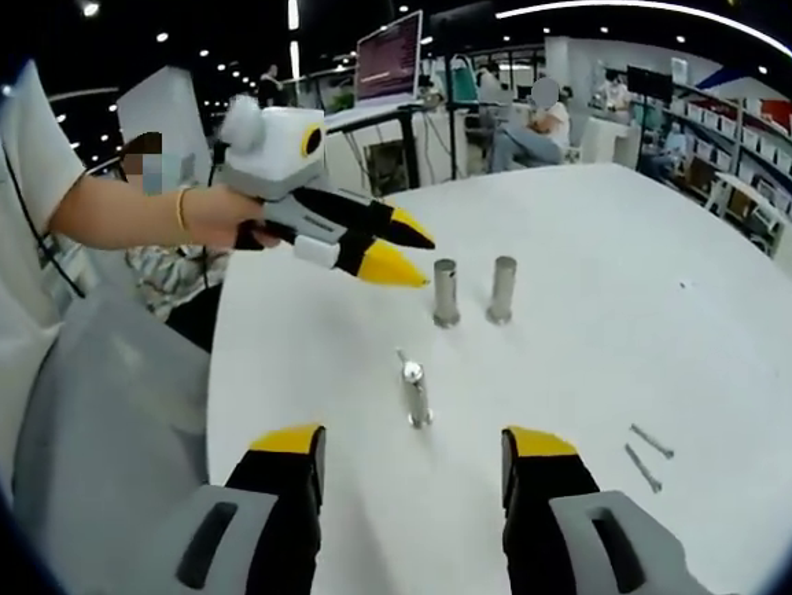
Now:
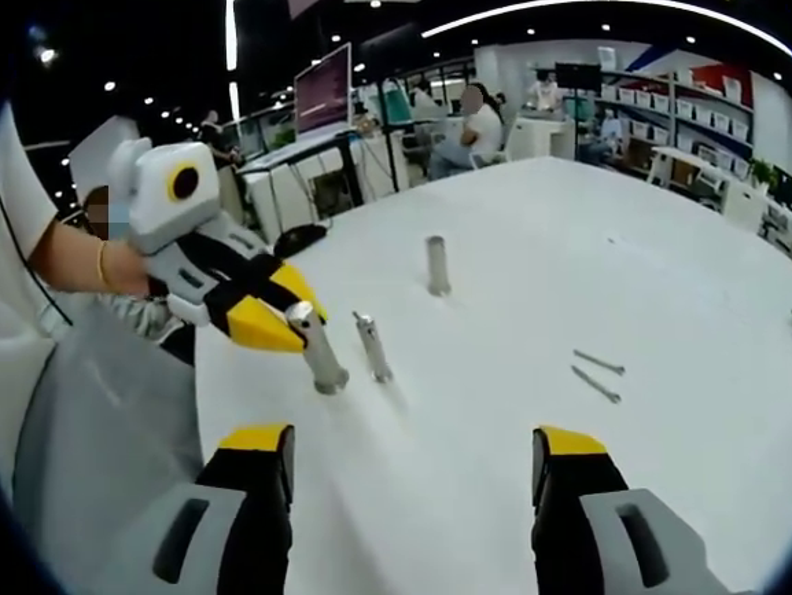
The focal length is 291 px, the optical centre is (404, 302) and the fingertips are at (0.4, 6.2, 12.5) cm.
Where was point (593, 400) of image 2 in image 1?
[637, 482]
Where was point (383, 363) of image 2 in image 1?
[424, 407]
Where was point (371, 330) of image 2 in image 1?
[417, 383]
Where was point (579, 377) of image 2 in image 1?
[631, 458]
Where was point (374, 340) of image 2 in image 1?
[419, 392]
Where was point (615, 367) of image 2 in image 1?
[665, 450]
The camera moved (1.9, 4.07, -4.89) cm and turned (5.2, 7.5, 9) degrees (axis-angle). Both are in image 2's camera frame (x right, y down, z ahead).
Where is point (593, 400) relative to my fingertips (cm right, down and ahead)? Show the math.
Same point in image 1: (637, 482)
Lens distortion: too large to triangulate
Estimated depth ≈ 18.7 cm
Right of the camera ≈ 15.0 cm
Down from the camera ≈ 7.8 cm
Offset = (right, down, depth) − fingertips = (15.0, 7.8, 18.7) − (0.4, 6.2, 12.5) = (14.6, 1.6, 6.2) cm
Between the fingers? no
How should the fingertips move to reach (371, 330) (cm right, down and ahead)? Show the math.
Same point in image 1: (417, 383)
Lens distortion: small
With the camera's turn undone = (417, 383) rotated by (-5.2, -7.5, -9) degrees = (394, 412)
Shift in y = 412 − 330 = 82 px
Pixels from centre = 412 − 302 = 110 px
Depth = (focal length × move down − pixels from centre × move ahead) / shift = (291 × 4.07 − 110 × (-4.89)) / 82 = (1184.37 − (-537.9)) / 82 = 1722.27 / 82 = 21.0 cm
Right of the camera = (x − centre x) × depth / focal length = (371 − 404) × 21.0 / 291 = -2.4 cm
Down from the camera = (y − centre y) × depth / focal length = (330 − 302) × 21.0 / 291 = 2.0 cm
Offset = (right, down, depth) − fingertips = (-2.4, 2.0, 21.0) − (0.4, 6.2, 12.5) = (-2.8, -4.2, 8.5) cm
Between the fingers? no
